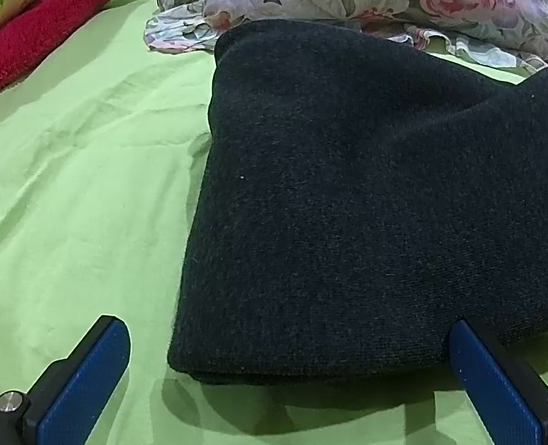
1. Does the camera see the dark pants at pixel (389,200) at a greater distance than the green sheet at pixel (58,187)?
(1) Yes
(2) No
2
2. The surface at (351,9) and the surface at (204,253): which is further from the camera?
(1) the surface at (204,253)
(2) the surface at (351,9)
2
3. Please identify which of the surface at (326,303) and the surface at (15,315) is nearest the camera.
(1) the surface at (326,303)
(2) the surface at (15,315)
1
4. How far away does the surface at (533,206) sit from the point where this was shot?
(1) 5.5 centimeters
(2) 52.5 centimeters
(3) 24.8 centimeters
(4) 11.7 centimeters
4
